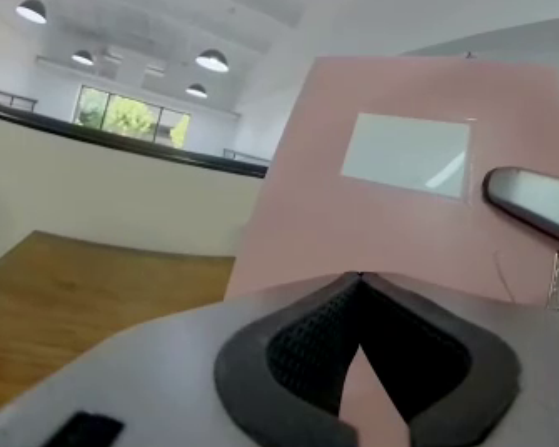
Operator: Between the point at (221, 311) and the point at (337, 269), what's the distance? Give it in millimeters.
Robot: 100mm
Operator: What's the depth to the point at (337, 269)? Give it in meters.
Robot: 0.172m
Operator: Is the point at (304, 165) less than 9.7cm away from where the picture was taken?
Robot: no
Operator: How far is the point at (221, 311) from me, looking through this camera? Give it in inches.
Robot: 3.6in
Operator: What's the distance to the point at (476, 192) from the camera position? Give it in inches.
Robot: 4.8in
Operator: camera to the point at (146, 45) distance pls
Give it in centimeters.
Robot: 438.9cm
